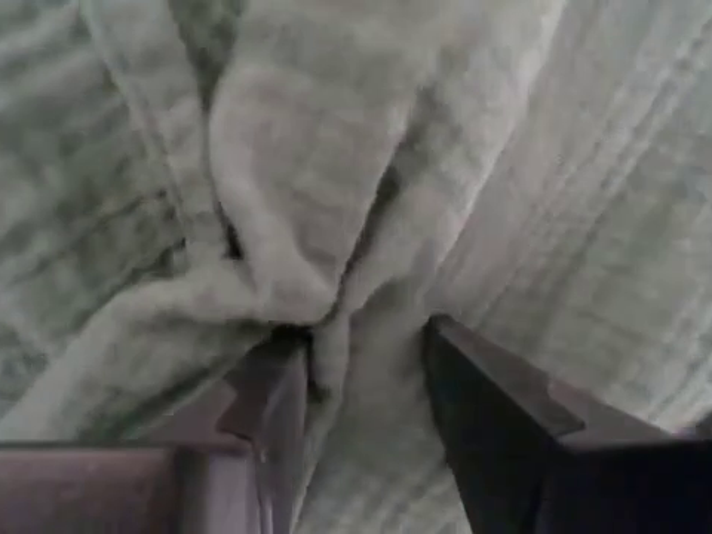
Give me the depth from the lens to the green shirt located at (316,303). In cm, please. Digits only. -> 9
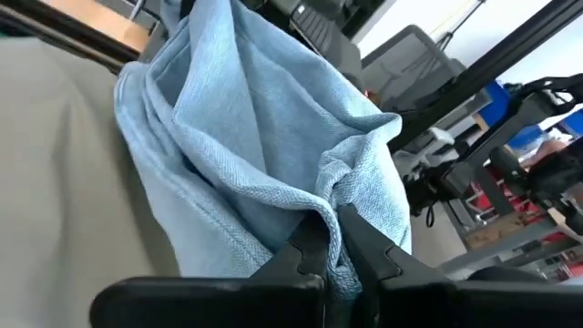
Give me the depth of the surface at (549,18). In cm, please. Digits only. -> 43
